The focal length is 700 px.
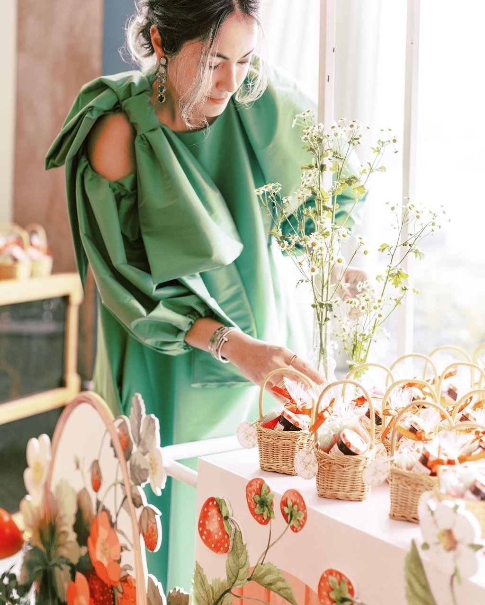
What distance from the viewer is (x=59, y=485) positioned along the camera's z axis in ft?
3.73

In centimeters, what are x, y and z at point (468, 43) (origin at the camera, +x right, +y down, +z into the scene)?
(69, -80, 216)

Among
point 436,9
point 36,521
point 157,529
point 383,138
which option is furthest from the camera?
point 436,9

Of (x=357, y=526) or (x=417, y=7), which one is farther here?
(x=417, y=7)

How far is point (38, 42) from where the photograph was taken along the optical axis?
3.21 m

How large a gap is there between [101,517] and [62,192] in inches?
98.0

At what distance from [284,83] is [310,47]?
0.44 metres

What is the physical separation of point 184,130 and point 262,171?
0.62 feet

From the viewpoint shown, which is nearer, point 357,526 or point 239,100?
point 357,526

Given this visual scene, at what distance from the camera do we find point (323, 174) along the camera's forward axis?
120 centimetres

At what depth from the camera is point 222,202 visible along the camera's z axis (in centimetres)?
143

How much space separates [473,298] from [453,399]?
202 centimetres

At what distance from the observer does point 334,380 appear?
44.4 inches

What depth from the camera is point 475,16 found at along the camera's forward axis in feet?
6.94

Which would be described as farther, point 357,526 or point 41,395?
point 41,395

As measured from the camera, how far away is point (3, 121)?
3291mm

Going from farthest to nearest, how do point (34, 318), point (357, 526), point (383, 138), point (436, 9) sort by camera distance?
point (34, 318) > point (436, 9) > point (383, 138) > point (357, 526)

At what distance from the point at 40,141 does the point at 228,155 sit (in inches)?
83.2

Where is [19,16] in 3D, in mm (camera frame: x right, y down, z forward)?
(-1025, -1311, 3223)

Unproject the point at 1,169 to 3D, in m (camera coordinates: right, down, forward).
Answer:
(-1.14, -0.63, 3.33)

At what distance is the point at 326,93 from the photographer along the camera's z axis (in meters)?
1.23

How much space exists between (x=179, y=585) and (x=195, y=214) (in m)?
0.80

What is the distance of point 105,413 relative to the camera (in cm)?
103
